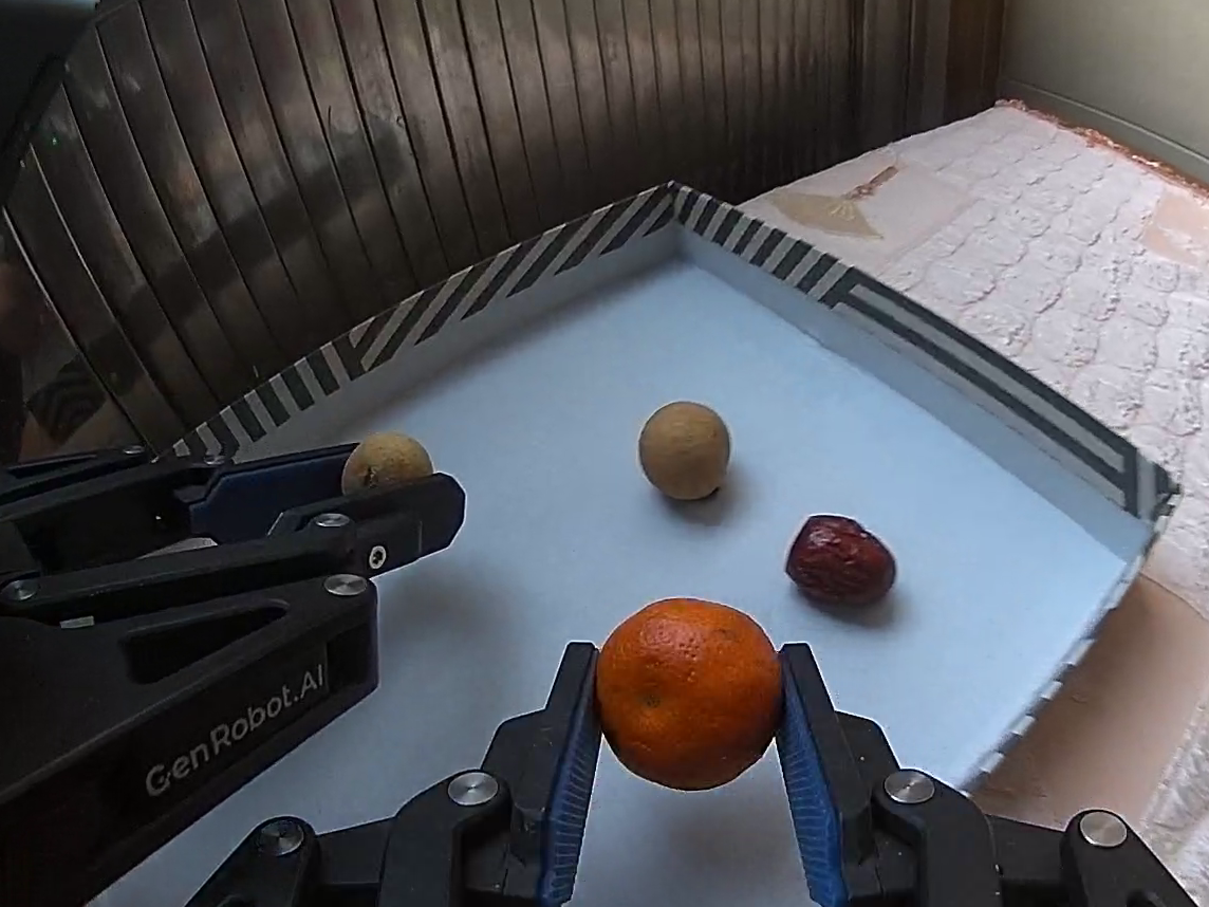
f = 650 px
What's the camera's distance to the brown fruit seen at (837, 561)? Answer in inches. ~6.1 inches.
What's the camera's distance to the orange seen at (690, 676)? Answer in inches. ~4.0 inches.
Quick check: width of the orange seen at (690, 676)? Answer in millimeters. ~31 millimeters.
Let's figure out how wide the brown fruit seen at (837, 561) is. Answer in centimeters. ~2.7 centimeters.
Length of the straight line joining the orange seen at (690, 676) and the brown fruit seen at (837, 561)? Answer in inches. ~2.6 inches.
